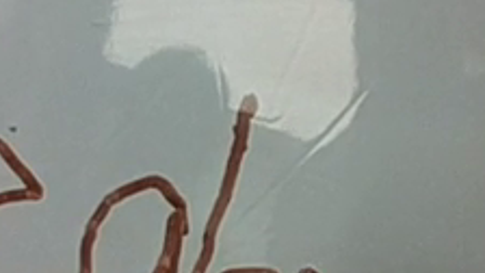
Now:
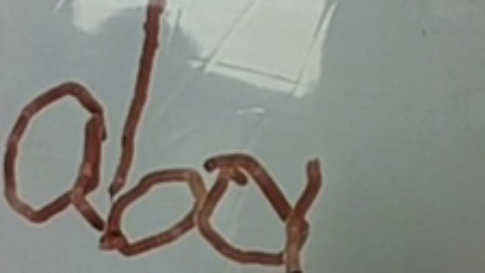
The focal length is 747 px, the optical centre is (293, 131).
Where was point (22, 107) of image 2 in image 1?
[104, 195]
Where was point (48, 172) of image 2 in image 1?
[126, 259]
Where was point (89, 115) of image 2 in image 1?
[172, 210]
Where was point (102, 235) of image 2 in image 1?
out of view
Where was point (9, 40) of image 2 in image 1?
[94, 127]
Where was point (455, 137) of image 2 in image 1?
out of view
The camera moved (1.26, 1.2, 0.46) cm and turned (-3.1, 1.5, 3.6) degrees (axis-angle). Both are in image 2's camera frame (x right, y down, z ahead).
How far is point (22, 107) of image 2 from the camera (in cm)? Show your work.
In image 1: (104, 195)
Lens distortion: too large to triangulate
Estimated depth: about 14.3 cm
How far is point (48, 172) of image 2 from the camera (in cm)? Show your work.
In image 1: (126, 259)
Lens distortion: too large to triangulate
Estimated depth: about 14.6 cm
